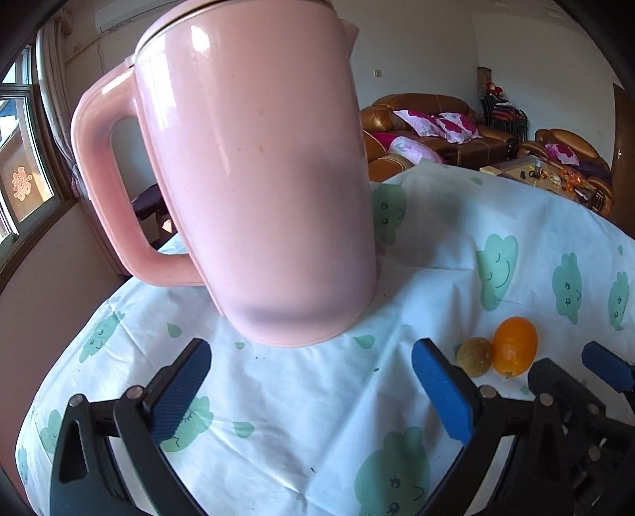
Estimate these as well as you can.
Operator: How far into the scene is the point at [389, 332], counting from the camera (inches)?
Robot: 6.3 inches
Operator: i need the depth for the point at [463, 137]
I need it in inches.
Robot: 71.9 inches
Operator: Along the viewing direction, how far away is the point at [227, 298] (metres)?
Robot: 0.156 metres
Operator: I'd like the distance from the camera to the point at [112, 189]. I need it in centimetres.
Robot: 11.4 centimetres
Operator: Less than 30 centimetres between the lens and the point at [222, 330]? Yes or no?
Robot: Yes
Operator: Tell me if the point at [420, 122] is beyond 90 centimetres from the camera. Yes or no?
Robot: Yes
